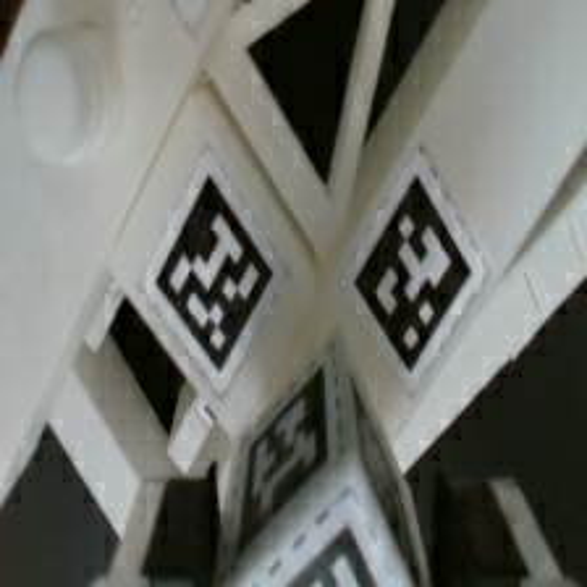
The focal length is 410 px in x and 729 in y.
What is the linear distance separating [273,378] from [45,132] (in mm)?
54

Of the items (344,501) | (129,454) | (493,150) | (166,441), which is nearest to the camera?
(344,501)

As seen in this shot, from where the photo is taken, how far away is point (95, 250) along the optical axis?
9.2 cm

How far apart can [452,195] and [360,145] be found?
2.1 centimetres

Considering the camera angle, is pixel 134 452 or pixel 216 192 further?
pixel 134 452

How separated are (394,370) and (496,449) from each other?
0.473 ft

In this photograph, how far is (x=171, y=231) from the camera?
93 millimetres

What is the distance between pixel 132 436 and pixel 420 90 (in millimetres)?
150

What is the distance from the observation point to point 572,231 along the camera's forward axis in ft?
0.50

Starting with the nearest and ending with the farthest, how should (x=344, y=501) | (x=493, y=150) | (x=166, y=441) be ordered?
(x=344, y=501) → (x=493, y=150) → (x=166, y=441)

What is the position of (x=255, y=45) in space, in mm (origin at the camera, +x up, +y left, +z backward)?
(59, 18, -178)

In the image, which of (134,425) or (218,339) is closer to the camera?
(218,339)

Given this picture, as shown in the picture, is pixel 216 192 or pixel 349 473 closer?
pixel 349 473

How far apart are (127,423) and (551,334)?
0.20m

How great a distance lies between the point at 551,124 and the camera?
0.09m

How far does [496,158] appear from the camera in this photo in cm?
8.8

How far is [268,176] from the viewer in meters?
0.10

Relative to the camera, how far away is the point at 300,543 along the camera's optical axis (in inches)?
2.48

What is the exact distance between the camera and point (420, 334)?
0.314 feet

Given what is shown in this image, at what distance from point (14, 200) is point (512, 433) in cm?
21.5

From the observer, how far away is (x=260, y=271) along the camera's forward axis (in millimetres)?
95

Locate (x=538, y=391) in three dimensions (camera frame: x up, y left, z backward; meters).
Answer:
(-0.029, -0.120, -0.206)

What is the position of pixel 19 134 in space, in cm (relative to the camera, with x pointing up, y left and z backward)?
(1.8, 5.8, -8.7)
